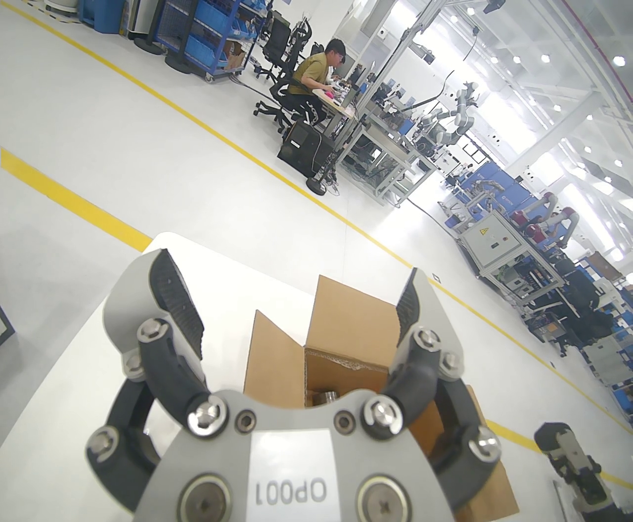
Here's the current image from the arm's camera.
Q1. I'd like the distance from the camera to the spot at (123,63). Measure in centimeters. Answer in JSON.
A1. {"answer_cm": 213.8}

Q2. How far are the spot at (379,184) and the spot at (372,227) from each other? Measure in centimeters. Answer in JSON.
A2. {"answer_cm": 149.0}

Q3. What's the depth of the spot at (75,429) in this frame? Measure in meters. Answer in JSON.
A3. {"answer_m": 0.281}

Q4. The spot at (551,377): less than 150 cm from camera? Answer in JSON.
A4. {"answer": false}

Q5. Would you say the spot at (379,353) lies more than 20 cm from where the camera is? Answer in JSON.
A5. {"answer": true}

